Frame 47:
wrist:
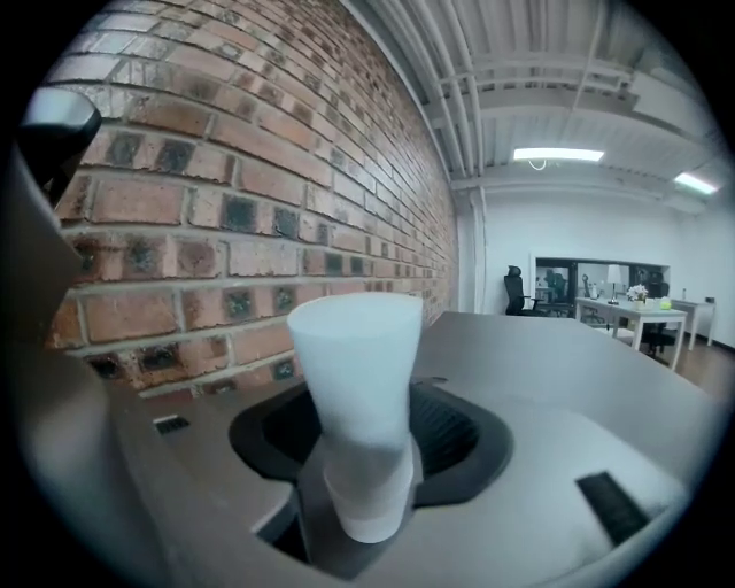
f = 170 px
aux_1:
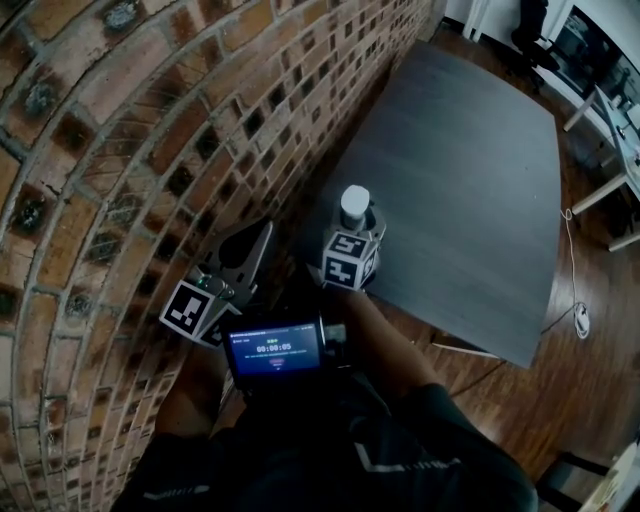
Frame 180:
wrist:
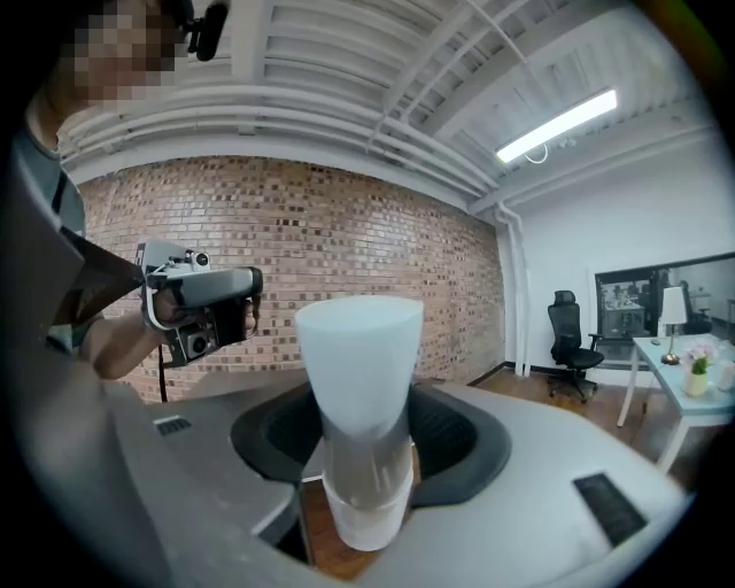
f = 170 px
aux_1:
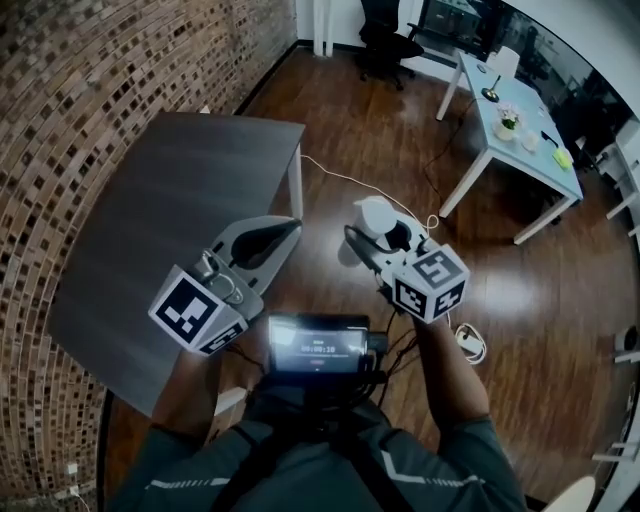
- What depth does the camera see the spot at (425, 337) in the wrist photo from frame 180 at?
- about 1.61m
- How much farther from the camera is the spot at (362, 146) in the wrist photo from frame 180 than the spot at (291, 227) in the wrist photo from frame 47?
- 1.01m
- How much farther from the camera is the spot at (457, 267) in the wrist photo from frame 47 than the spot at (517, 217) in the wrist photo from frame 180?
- 0.83m
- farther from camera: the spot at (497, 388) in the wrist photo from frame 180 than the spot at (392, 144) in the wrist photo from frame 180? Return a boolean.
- true
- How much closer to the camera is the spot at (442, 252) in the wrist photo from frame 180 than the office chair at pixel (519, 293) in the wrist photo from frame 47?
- 0.47m
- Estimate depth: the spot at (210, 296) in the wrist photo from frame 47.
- about 0.17m
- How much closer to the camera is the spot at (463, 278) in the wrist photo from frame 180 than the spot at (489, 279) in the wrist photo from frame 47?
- 0.73m
